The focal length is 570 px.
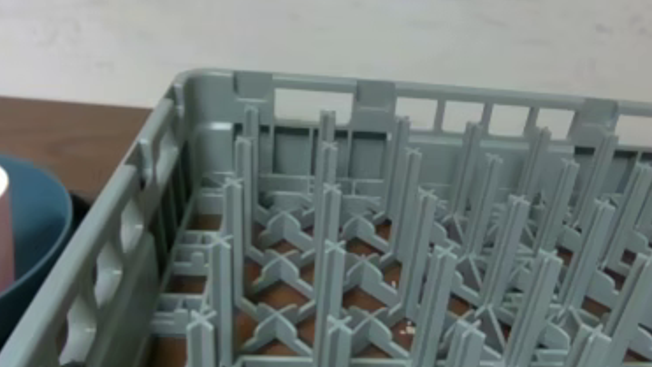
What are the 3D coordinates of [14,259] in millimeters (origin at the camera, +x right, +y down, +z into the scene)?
(-167, 41, 316)

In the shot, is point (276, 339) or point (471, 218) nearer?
point (276, 339)

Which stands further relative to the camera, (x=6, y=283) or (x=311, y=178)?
(x=311, y=178)

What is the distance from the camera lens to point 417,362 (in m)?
0.293

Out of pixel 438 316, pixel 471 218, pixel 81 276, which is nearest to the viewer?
pixel 81 276

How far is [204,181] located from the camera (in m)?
0.439

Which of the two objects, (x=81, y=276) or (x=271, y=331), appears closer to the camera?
(x=81, y=276)

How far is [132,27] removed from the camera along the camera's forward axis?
0.562 meters

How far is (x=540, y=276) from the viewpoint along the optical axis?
27.3 centimetres

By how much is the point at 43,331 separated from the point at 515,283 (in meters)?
0.277

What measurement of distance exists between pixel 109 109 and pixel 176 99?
245 mm

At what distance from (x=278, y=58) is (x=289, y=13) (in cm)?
4.5

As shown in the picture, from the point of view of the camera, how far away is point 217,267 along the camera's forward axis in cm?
26.5

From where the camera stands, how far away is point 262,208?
16.53 inches

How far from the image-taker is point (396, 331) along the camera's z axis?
32.5 centimetres

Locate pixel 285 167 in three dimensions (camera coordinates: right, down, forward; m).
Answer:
(-0.031, -0.012, 0.453)

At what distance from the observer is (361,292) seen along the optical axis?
359 mm

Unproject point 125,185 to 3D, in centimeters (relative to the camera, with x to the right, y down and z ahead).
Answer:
(-9.6, 0.1, 28.2)

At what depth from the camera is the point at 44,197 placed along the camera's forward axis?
361 millimetres

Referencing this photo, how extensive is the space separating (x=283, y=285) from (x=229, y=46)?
29.1 centimetres

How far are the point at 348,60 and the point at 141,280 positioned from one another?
33.4 cm

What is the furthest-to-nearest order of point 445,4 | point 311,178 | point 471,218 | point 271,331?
1. point 445,4
2. point 311,178
3. point 471,218
4. point 271,331

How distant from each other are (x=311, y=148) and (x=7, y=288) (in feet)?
0.749
